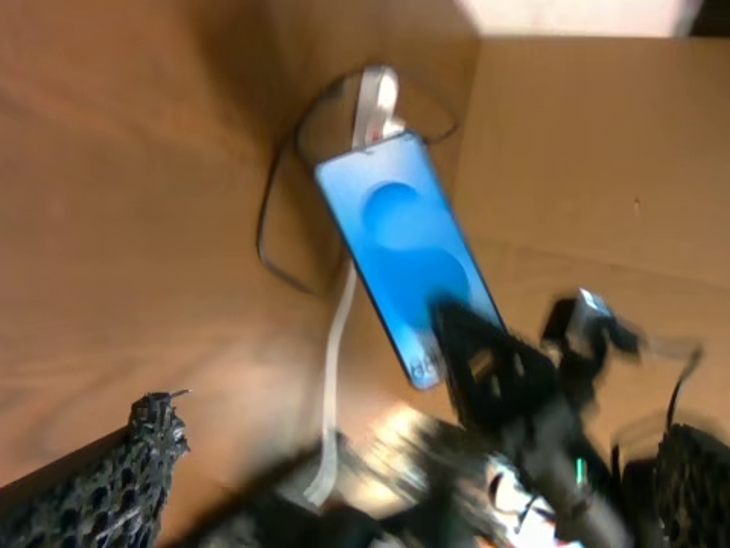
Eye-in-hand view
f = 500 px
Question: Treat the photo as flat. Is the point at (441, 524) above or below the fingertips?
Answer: The point at (441, 524) appears below the fingertips in the photo.

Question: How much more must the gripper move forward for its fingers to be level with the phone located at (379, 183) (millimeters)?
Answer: 219 millimeters.

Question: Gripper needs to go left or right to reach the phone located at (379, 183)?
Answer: I'm going with left.

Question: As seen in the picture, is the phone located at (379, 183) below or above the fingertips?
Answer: The phone located at (379, 183) appears above the fingertips in the picture.

